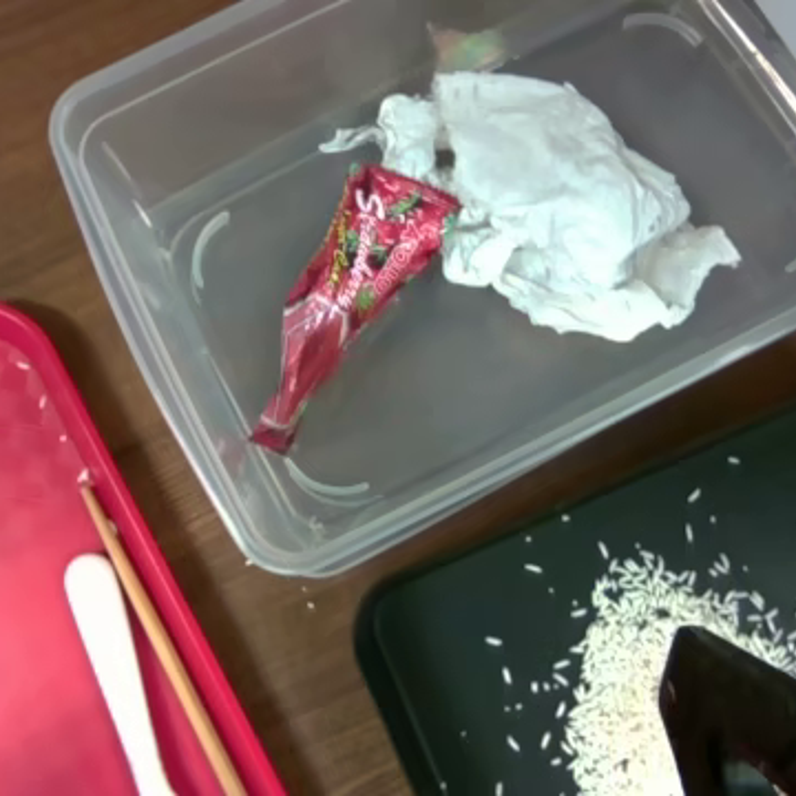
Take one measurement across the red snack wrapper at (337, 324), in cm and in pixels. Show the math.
Real span ~ 13.3 cm
Edge pixels: (274, 449), (411, 179)
Apparent span = sqrt((411 - 274)**2 + (449 - 179)**2) = 303 px
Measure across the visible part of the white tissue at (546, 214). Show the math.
Real span ~ 14.9 cm
Edge pixels: (420, 100), (668, 326)
Apparent span = sqrt((668 - 420)**2 + (326 - 100)**2) = 336 px
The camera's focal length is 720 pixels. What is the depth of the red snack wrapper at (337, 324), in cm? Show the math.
Distance = focal length * real span / apparent span = 720 * 13.3 / 303 = 31.6 cm
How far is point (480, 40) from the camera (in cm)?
34.2
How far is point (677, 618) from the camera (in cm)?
30.2
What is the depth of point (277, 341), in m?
0.331
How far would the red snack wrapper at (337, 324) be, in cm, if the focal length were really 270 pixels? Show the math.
Distance = focal length * real span / apparent span = 270 * 13.3 / 303 = 11.9 cm
